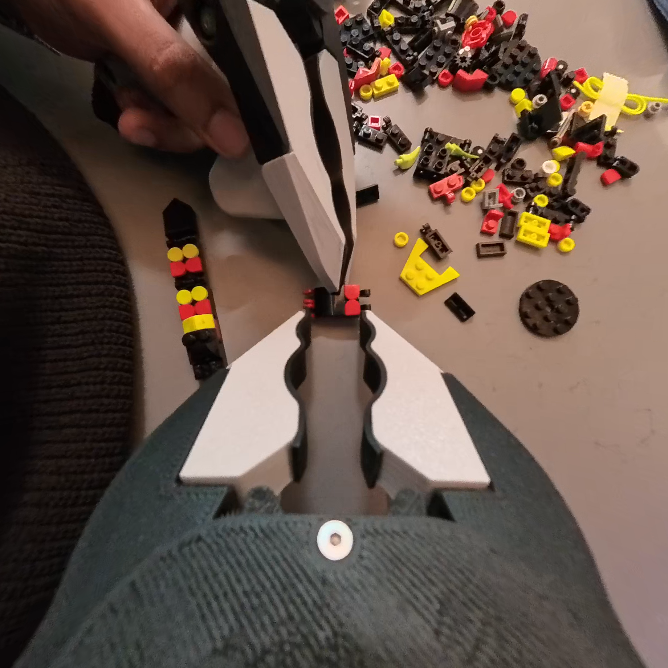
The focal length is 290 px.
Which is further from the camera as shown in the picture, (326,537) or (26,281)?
(26,281)

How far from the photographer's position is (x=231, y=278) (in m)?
0.168

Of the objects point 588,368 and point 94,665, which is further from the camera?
point 588,368

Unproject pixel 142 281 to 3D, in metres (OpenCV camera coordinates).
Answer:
(-0.108, -0.029, 0.167)

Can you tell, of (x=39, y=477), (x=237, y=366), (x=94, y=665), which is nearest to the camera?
(x=94, y=665)

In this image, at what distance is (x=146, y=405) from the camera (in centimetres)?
15.8

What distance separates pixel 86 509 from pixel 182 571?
0.403 feet

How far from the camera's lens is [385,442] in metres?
0.070

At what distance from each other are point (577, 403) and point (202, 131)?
225 millimetres

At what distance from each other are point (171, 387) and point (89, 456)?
44 millimetres

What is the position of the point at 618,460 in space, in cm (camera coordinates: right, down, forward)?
(15.4, 6.9, 15.5)

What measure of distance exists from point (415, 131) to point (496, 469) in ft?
0.633

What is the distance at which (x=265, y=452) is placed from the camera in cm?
6.8

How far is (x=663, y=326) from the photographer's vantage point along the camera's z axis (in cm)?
16.4

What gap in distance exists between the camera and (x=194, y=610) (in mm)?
42

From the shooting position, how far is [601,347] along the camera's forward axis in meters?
0.163

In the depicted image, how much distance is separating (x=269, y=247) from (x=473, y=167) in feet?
0.416

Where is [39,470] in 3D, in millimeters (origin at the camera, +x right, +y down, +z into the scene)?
(-123, 58, 123)

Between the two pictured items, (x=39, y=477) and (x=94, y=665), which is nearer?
(x=94, y=665)

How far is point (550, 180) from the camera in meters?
0.173

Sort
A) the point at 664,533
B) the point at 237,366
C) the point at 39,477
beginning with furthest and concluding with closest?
1. the point at 664,533
2. the point at 39,477
3. the point at 237,366

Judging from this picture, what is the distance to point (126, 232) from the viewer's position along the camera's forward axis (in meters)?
0.171

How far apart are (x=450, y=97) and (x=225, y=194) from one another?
0.505ft
